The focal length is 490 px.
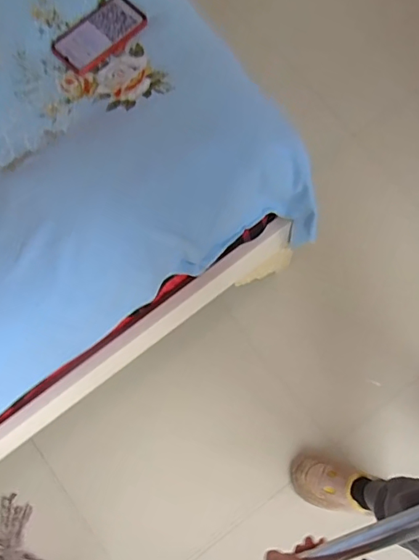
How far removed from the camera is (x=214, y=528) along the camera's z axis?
121.7cm

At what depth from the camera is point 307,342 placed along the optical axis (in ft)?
4.355

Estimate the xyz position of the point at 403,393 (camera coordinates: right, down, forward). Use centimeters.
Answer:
(50.8, 29.9, 125.1)

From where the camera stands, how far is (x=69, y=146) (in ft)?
2.636

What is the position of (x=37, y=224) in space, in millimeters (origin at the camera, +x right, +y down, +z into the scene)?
(-266, -83, 767)

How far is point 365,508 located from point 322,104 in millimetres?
1199

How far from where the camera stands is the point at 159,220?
82.6cm

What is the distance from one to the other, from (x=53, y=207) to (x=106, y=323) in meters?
0.229

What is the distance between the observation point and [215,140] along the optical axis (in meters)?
0.828

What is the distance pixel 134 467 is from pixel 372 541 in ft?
2.968

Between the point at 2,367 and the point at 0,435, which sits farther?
the point at 0,435

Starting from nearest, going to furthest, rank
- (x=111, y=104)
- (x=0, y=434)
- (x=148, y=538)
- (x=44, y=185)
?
(x=44, y=185)
(x=111, y=104)
(x=0, y=434)
(x=148, y=538)

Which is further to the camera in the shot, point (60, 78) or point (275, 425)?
point (275, 425)

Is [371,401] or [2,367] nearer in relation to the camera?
[2,367]

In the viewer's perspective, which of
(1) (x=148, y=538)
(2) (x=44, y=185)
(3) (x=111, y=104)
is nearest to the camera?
(2) (x=44, y=185)

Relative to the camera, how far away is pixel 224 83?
0.884 metres

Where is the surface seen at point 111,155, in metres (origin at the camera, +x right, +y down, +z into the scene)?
(-0.155, -0.194, 0.800)

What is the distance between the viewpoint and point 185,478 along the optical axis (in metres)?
1.244

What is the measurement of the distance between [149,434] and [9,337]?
1.916 ft

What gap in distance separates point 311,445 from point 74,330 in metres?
0.703

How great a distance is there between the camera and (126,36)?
36.51 inches

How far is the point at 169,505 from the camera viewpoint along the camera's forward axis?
1232 mm

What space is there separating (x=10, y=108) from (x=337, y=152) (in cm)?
103.1
